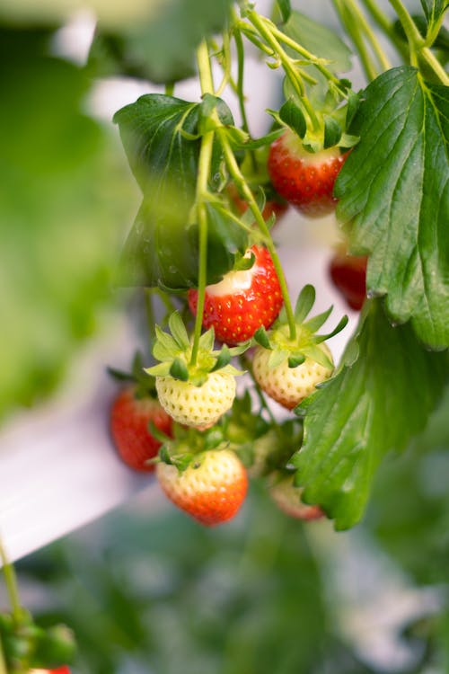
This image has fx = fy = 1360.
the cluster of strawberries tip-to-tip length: 5.5 inches
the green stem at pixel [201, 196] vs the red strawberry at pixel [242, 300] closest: the green stem
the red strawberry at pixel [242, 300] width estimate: 1.2 inches
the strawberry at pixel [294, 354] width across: 1.2 inches
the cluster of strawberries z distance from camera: 18.2 inches
